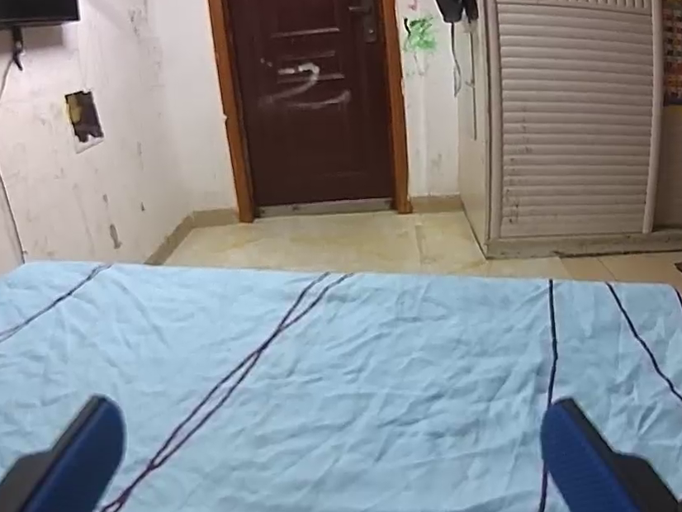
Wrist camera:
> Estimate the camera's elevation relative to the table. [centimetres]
16.8 centimetres
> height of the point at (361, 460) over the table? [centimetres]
0.0 centimetres
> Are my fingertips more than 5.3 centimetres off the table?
yes
